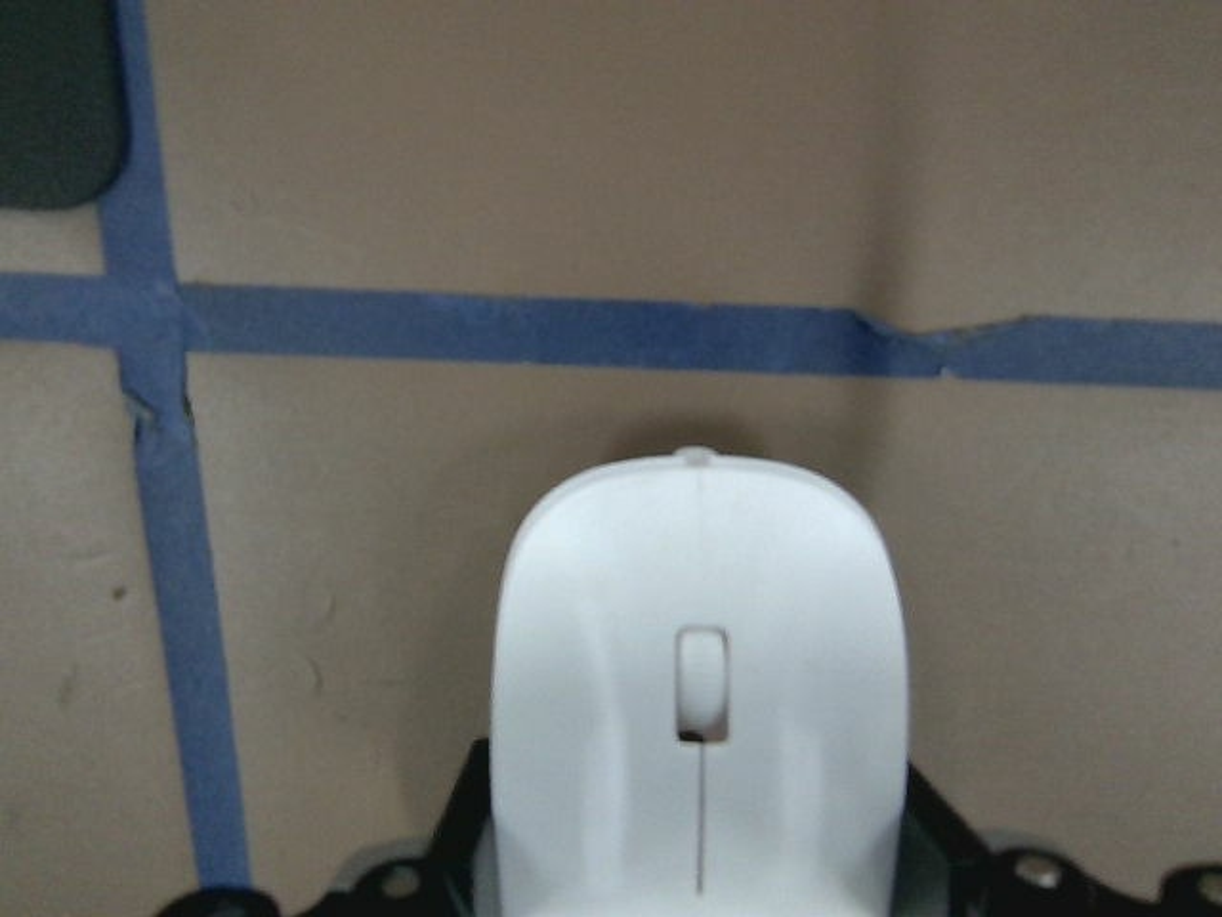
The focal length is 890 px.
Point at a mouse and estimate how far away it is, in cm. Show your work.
Location: (697, 734)
Edges: (493, 682), (905, 682)
Apparent size = 905 - 493 = 412 px
Physical size ≈ 5.7 cm
Depth = focal length * physical size / apparent size = 890 * 5.7 / 412 = 12.3 cm
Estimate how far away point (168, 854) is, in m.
0.164
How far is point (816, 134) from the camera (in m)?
0.121
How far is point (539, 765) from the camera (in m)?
0.124
